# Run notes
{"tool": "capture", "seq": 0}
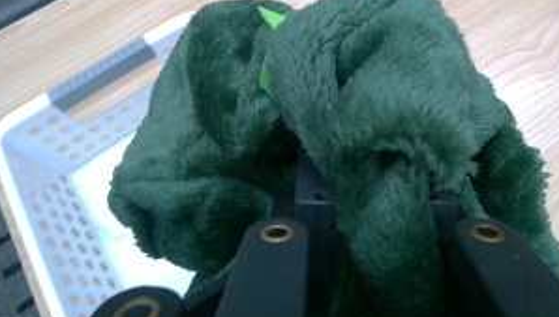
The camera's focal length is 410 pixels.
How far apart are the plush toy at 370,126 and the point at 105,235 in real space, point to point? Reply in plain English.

About 0.303 meters apart.

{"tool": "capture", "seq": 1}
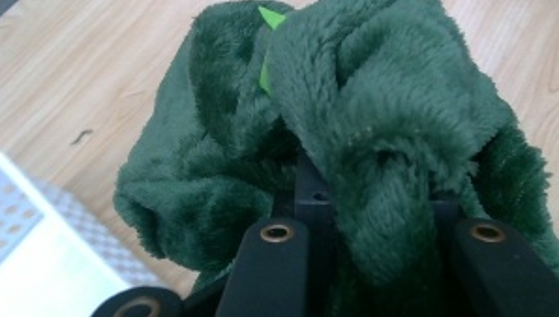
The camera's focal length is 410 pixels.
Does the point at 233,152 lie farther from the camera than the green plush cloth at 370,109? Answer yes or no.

Yes

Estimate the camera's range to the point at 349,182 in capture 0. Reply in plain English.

I'd estimate 0.081 meters.

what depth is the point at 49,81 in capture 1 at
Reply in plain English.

About 0.386 meters.

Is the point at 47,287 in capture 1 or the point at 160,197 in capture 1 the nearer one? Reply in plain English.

Should be the point at 160,197 in capture 1.

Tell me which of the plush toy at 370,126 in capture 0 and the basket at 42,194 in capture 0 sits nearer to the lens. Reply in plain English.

The plush toy is closest.

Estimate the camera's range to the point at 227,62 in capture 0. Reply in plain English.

The depth is 0.119 meters.

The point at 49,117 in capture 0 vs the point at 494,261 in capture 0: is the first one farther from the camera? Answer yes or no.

Yes

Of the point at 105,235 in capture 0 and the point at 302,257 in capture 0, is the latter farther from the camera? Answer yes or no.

No

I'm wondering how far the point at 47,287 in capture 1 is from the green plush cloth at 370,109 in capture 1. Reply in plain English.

I get 0.325 meters.

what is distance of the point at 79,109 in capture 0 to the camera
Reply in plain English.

Depth: 0.323 meters.

